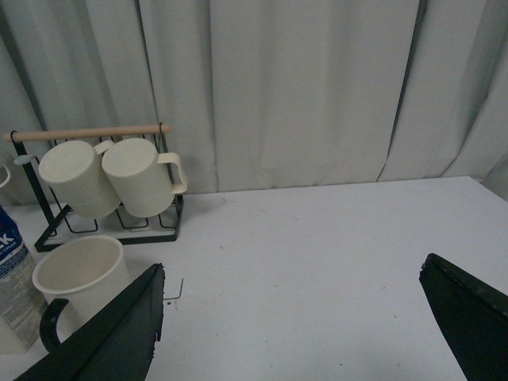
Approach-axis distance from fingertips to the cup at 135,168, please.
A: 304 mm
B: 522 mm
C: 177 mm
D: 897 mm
A
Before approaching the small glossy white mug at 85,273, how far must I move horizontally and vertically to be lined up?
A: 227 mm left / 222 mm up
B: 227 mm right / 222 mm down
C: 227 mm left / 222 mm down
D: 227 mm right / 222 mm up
C
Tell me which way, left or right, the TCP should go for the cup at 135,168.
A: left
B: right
A
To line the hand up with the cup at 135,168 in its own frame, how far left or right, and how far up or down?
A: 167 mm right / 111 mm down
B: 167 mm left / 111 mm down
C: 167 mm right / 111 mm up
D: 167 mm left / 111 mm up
B
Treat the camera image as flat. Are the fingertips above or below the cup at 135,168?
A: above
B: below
B
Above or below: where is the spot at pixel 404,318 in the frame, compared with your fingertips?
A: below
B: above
A
